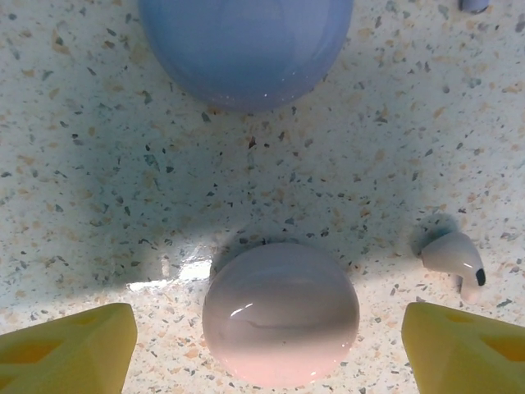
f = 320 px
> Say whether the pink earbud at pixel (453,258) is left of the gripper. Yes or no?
No
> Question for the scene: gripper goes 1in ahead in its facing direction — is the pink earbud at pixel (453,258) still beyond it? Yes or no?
No
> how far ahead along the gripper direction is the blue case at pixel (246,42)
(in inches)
The gripper's remaining advance to be level with the blue case at pixel (246,42) is 0.4in.
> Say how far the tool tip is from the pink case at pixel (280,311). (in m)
The pink case at pixel (280,311) is located 0.005m from the end effector's fingertips.
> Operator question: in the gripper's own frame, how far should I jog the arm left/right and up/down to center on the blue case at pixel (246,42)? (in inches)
Aligning the claw with the blue case at pixel (246,42) in gripper coordinates takes 0.2in to the left and 2.8in up.
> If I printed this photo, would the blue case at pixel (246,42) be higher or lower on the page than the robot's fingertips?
The blue case at pixel (246,42) is higher in the photo.
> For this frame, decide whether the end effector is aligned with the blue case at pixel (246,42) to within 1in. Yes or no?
No
